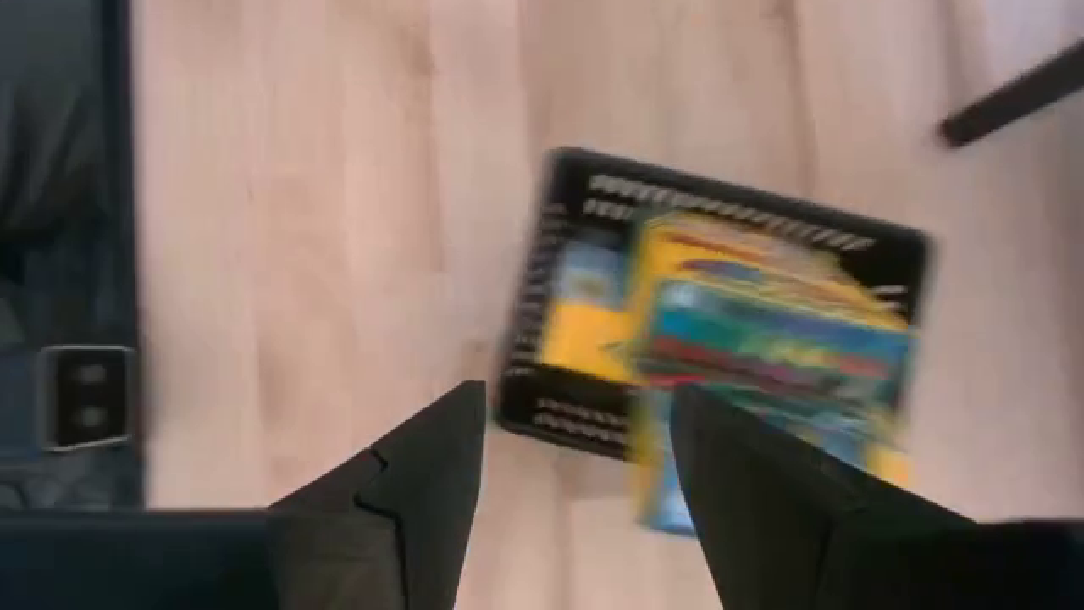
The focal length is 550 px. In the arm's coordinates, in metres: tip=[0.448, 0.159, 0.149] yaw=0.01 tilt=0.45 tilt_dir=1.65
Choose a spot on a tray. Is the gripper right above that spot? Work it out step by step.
Tray: pixel (568, 399)
Going straight down, the gripper lands at: (576, 382)
Error right in the image ≈ -0.003 m
Error up in the image ≈ -0.006 m
Image right, in the arm's axes = (cos(yaw), sin(yaw)) = (cos(0.01), sin(0.01)) = (1.000, 0.010)
Image up, in the arm's axes = (-sin(yaw), cos(yaw)) = (-0.010, 1.000)
Move = error right × image right + error up × image up = -0.003 × (1.000, 0.010) + (-0.006) × (-0.010, 1.000) = (-0.003, -0.006) m
New position = tip + move = (0.448, 0.159) + (-0.003, -0.006) = (0.445, 0.153) m
Length of the move = √((-0.003)² + (-0.006)²) = 0.007 m
Lined up (within 0.02 m)? 0.007 < 0.02, so yes
